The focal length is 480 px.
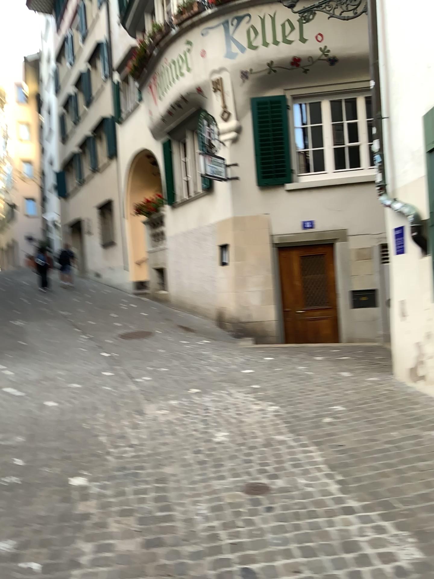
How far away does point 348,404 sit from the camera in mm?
4332

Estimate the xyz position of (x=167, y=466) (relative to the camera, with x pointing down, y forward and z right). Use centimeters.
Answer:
(123, 327, -33)

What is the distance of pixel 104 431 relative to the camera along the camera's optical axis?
3.97 meters

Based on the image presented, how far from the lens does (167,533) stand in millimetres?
2469

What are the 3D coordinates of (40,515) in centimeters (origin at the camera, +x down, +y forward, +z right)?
(128, 267, -97)

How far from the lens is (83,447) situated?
12.0 feet

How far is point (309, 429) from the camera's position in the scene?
12.4 feet

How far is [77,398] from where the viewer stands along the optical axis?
4.80m

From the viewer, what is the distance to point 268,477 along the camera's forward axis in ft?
9.81

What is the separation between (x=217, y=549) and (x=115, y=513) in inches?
26.1

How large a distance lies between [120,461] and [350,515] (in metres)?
1.64

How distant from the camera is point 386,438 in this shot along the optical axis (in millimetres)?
3438

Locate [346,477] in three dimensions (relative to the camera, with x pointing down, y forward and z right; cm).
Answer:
(116, 289, 78)

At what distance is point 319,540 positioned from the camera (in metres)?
2.30
